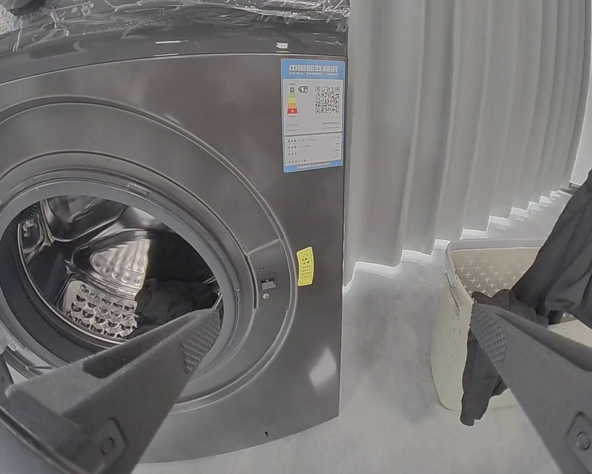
From the look of it, the point at (363, 116) is 74.1 cm from the camera.
The z-distance from the camera to the point at (229, 118) is 22.4 cm.
The 3D distance between the point at (422, 182) and the point at (229, 118) comes to 86.3 cm.
The camera's distance to the point at (487, 149) comes out to 95.8 cm.
The vector from the point at (487, 149) to the point at (568, 84) has a length of 95.6 cm.
Between the point at (422, 182) and the point at (118, 26), the object deeper in the scene is the point at (422, 182).
